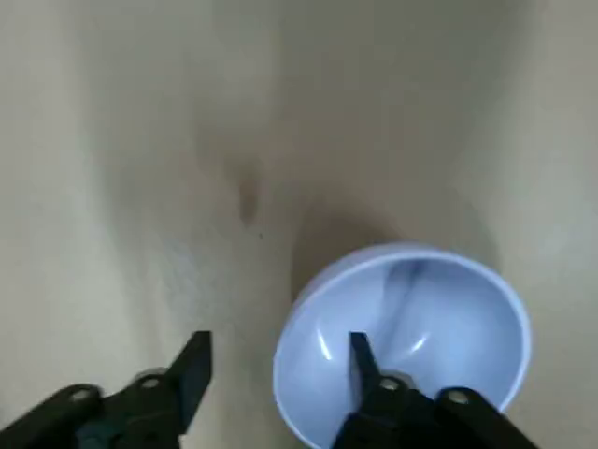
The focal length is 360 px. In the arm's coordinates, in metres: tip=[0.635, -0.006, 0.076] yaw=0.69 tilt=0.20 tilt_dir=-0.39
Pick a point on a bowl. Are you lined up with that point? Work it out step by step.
Bowl: pixel (443, 322)
Spot straight below the gripper: (277, 267)
Gap right in the picture ≈ 0.108 m
Gap up in the picture ≈ -0.035 m
Picture right, in the arm's axes = (cos(yaw), sin(yaw)) = (cos(0.69), sin(0.69)) = (0.771, 0.637)
Picture up, in the arm's axes = (-sin(yaw), cos(yaw)) = (-0.637, 0.771)
Move = gap right · picture right + gap up · picture up = 0.108 · (0.771, 0.637) + (-0.035) · (-0.637, 0.771) = (0.106, 0.042) m
New position = tip + move = (0.635, -0.006) + (0.106, 0.042) = (0.741, 0.036) m
Length of the move = √(0.106² + 0.042²) = 0.114 m
Lined up (within 0.02 m)? 0.114 ≥ 0.02, so no
